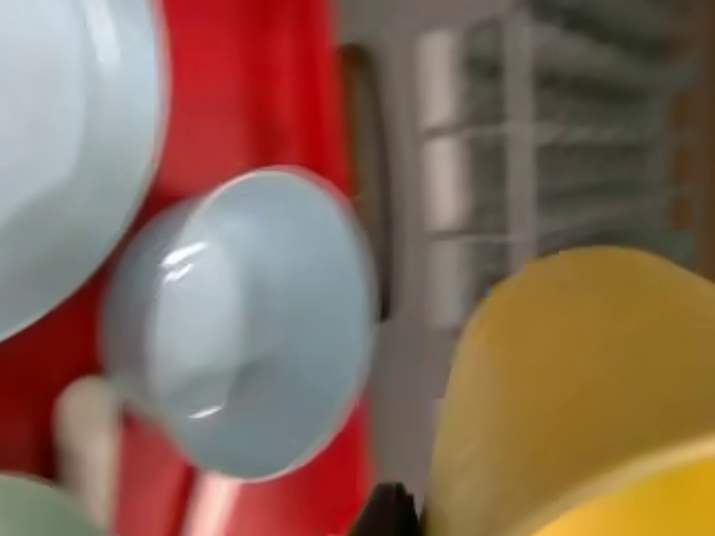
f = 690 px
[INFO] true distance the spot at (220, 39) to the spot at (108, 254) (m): 0.113
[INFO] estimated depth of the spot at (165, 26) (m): 0.276
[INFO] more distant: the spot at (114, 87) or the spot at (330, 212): spot at (330, 212)
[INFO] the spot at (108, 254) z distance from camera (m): 0.237
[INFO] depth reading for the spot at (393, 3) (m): 0.339
